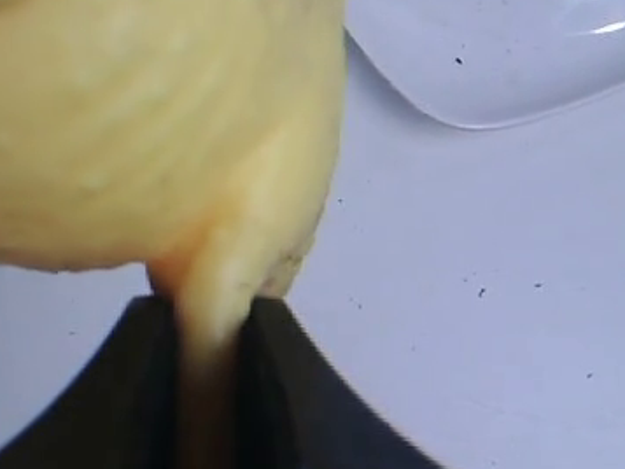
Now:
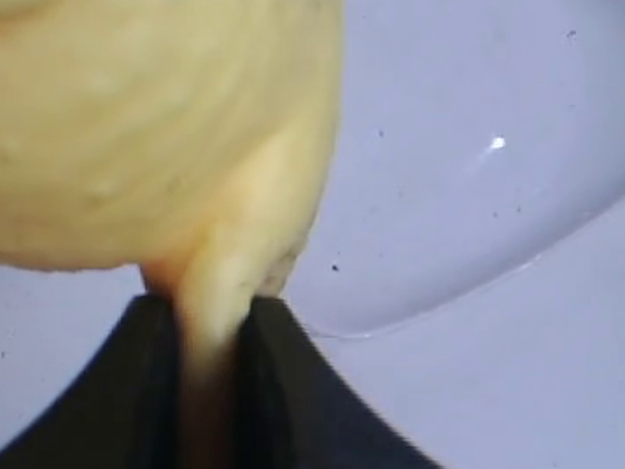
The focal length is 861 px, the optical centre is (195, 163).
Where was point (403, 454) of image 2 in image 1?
on the gripper
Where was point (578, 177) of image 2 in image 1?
out of view
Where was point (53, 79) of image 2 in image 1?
moved
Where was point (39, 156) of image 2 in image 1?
moved
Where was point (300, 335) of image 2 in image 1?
on the gripper
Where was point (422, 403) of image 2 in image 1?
[534, 207]
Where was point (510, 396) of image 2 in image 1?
out of view
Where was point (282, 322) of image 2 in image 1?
on the gripper
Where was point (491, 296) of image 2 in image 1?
[620, 106]
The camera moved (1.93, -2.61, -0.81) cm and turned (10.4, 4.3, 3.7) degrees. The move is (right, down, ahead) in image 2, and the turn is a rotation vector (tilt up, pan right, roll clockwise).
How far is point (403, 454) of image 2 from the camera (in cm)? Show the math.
Match in image 1: it moves with the camera, so can't triangulate
Estimated depth ≈ 7.8 cm
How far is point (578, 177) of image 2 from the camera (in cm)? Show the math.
Match in image 1: out of view, so can't triangulate
Estimated depth ≈ 39.5 cm
